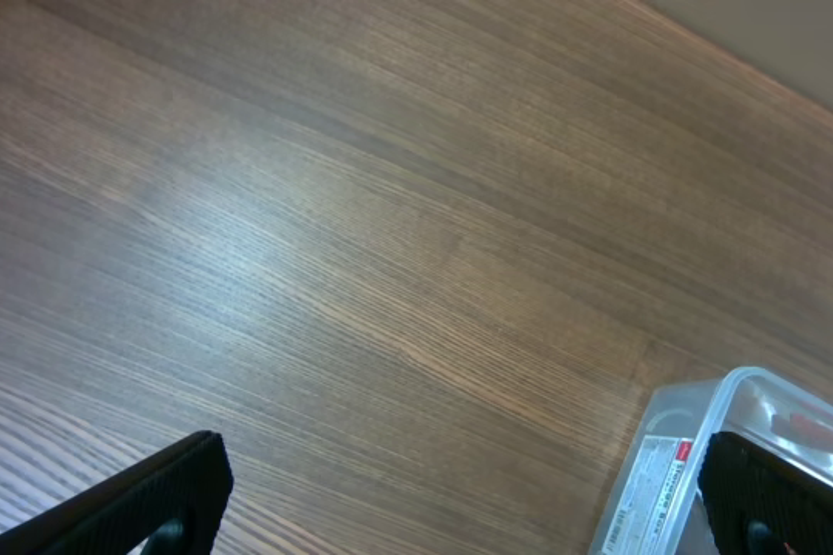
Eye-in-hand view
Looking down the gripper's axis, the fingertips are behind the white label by 5.9in.
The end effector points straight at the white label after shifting 4.4in right and 6.8in down.
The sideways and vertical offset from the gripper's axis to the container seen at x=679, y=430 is 5.0in right and 5.6in down.
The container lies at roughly 11.9in from the camera.
